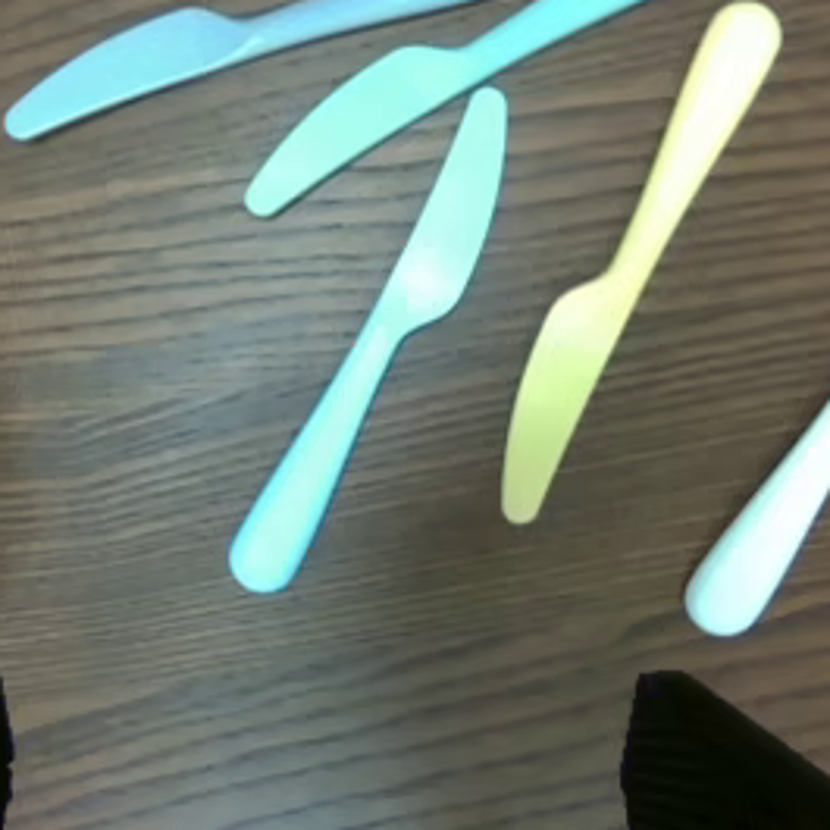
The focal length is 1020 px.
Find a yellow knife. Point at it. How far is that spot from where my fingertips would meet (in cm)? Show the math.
Where the fingertips would meet: pixel (295, 728), depth ~ 9.5 cm
Yellow knife: pixel (740, 42), depth ~ 30.7 cm
Ahead = object depth - fingertip depth = 30.7 - 9.5 = 21.2 cm
Right of the fingertips ~ 13.5 cm
Down from the fingertips ~ -13.0 cm
Straight-line distance = sqrt(ahead**2 + right**2 + down**2) = sqrt(21.2**2 + 13.5**2 + (-13.0)**2) = 28.3 cm
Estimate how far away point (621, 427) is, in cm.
31.7
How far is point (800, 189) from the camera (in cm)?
31.2
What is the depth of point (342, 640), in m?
0.325
